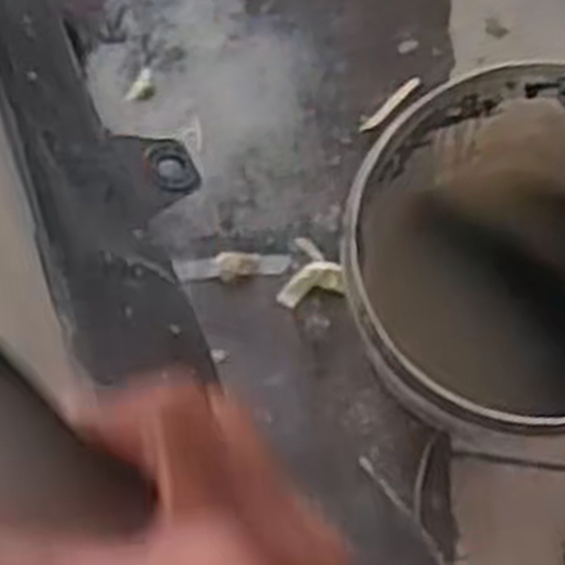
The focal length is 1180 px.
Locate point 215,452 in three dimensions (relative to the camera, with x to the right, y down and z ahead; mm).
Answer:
(-18, 47, 322)

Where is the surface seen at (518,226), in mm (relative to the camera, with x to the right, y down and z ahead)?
(247, -58, 1252)

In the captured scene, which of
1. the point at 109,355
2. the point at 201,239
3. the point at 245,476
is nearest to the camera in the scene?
the point at 245,476

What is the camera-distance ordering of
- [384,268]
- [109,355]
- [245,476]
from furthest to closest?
[384,268] > [109,355] > [245,476]

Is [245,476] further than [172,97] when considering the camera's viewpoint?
No

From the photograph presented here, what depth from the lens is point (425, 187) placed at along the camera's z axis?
47.99 inches

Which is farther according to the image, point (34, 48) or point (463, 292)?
point (463, 292)

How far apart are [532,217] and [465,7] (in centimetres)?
28.9

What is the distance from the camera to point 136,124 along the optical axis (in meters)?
1.361

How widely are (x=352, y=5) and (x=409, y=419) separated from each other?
47.9cm

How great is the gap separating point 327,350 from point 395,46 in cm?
35.5

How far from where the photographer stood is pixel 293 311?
1298 millimetres

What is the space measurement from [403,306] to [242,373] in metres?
0.211

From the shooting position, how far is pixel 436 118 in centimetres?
103.3

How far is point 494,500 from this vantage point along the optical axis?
4.061ft

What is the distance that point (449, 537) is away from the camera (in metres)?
1.230

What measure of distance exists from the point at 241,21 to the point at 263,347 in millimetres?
387

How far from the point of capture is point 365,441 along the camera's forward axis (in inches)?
49.62

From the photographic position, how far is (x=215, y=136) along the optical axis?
135.2 centimetres

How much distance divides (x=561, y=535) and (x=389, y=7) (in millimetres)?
619

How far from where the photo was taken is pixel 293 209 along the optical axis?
4.358 feet

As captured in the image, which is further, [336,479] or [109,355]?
[336,479]

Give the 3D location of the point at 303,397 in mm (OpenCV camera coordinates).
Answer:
(22, 124, 1272)
